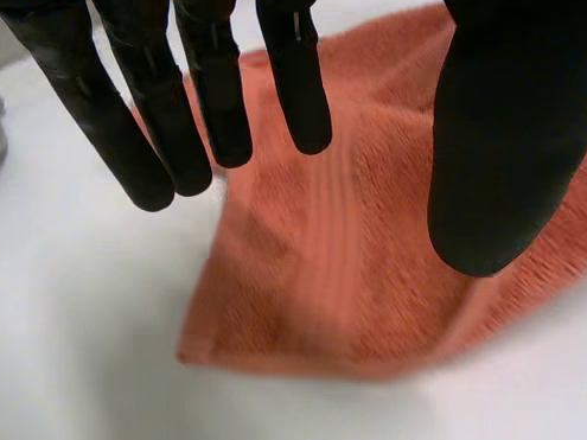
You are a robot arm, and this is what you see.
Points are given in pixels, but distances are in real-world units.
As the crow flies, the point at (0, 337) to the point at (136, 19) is 18.4 centimetres.
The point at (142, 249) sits 24.6 centimetres from the camera.
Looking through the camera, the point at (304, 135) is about 15.5 centimetres away.
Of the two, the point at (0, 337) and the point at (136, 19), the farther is the point at (0, 337).
